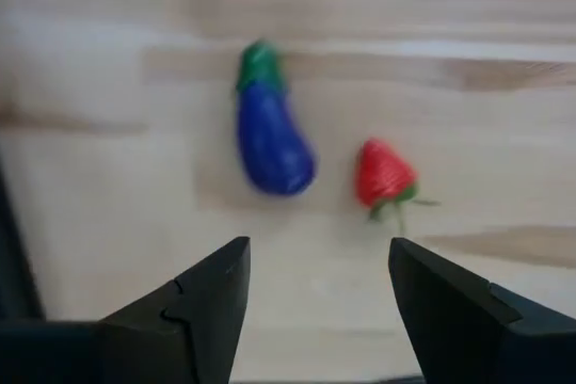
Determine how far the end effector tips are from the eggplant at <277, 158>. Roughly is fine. 3 inches
